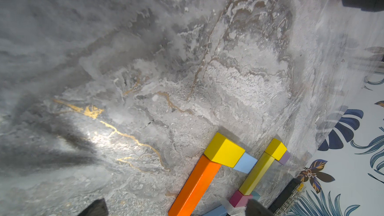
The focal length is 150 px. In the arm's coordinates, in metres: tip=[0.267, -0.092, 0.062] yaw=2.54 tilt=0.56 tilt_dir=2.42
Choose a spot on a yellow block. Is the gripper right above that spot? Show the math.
Yellow block: pixel (224, 149)
Where the gripper would land: (144, 158)
Gap right in the picture ≈ 0.088 m
Gap up in the picture ≈ -0.019 m (measured in the arm's xy plane; from this camera angle, the point appears above the landing spot)
Picture right, in the arm's axes = (cos(yaw), sin(yaw)) = (cos(2.54), sin(2.54)) = (-0.824, 0.566)
Picture up, in the arm's axes = (-sin(yaw), cos(yaw)) = (-0.566, -0.824)
Move = gap right * picture right + gap up * picture up = 0.088 * (-0.824, 0.566) + (-0.019) * (-0.566, -0.824) = (-0.062, 0.065) m
New position = tip + move = (0.267, -0.092) + (-0.062, 0.065) = (0.205, -0.027) m
Distance to move = sqrt((-0.062)^2 + 0.065^2) = 0.090 m
Lined up (within 0.02 m)? 0.090 >= 0.02, so no
